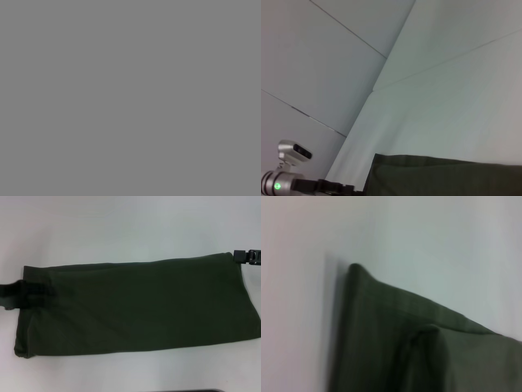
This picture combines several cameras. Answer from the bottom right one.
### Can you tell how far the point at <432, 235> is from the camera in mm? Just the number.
312

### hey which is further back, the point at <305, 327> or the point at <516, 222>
point at <516, 222>

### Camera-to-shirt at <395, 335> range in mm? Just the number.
226

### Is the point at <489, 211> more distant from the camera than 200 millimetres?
Yes

